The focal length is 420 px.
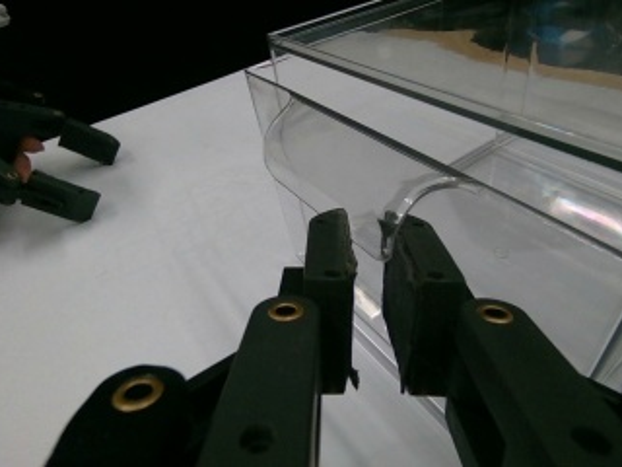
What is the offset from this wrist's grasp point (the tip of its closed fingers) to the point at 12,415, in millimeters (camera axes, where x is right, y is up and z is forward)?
(-143, -70, 76)

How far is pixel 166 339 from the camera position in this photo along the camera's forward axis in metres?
0.206

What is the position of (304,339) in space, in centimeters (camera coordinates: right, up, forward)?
(-0.1, -1.7, 6.6)

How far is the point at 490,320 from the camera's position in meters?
0.069

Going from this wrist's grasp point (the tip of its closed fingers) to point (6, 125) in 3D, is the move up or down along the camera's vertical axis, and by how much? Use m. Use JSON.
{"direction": "up", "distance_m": 0.084}

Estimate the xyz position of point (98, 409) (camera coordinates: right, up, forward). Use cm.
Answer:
(-2.8, -2.3, 5.6)

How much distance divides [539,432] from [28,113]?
1.202 feet

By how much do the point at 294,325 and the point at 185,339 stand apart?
5.91 inches

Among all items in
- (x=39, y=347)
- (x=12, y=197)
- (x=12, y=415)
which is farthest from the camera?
(x=12, y=197)

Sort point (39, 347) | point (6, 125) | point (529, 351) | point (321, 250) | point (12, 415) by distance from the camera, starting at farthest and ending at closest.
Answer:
point (6, 125)
point (39, 347)
point (12, 415)
point (321, 250)
point (529, 351)

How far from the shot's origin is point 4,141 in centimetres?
30.9

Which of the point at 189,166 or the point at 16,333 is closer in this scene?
the point at 16,333

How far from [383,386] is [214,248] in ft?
0.426

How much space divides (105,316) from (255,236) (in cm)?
9.0

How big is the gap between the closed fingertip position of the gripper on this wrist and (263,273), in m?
0.124

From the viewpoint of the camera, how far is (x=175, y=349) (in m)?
0.200

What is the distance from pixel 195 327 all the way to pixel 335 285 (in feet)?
0.484

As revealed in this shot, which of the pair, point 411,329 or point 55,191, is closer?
point 411,329

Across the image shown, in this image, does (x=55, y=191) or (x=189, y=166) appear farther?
(x=189, y=166)

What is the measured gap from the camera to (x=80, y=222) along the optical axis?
289 mm

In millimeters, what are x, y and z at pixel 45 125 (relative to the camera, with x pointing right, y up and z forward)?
(-197, 81, 323)

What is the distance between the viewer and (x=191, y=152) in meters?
0.347

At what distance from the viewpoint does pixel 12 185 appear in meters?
0.256

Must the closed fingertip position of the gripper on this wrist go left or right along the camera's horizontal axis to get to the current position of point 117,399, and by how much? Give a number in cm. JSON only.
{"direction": "left", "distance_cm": 4.0}

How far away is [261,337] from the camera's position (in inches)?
2.62

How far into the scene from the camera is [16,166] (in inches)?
12.42

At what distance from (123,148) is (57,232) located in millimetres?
110
